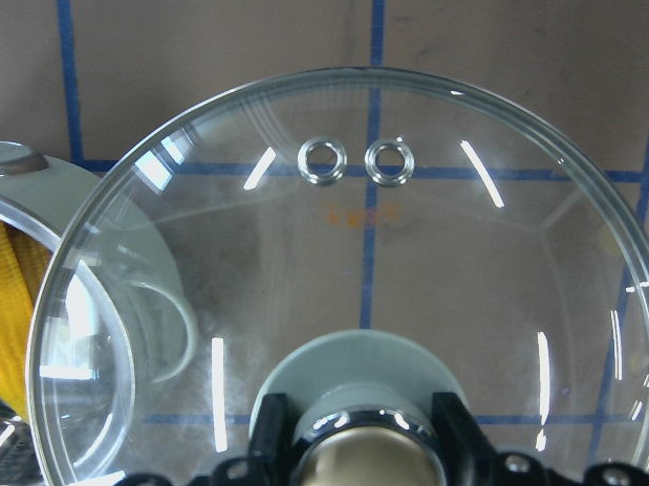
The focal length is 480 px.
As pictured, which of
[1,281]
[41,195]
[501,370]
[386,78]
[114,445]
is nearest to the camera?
[386,78]

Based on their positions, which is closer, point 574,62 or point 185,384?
point 185,384

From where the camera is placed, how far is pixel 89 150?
0.398 meters

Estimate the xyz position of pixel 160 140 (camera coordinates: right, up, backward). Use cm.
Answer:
(-6.3, 3.9, -18.5)

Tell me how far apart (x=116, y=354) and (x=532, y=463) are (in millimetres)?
169

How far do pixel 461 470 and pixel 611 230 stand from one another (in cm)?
12.4

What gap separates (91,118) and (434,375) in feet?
1.167

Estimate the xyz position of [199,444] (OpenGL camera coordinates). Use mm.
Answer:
(-63, -101, -245)

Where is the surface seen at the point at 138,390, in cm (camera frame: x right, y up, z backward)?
(-8.4, -6.7, -22.0)

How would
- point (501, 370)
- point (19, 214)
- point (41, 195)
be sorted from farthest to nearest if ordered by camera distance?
point (501, 370), point (41, 195), point (19, 214)

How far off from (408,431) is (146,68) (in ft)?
1.163

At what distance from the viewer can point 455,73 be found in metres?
0.390

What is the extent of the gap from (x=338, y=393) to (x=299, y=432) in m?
0.017

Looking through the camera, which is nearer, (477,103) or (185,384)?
(477,103)

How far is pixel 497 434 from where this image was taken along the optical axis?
1.465ft

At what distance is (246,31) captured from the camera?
0.377 m

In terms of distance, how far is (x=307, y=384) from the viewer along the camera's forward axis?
0.154m

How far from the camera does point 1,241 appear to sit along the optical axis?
338 millimetres

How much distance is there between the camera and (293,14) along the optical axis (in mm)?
375

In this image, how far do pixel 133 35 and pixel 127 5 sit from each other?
2.1 centimetres

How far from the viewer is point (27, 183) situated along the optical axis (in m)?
0.308

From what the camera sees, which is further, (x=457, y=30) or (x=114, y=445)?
(x=457, y=30)

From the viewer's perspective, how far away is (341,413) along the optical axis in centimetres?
13.6
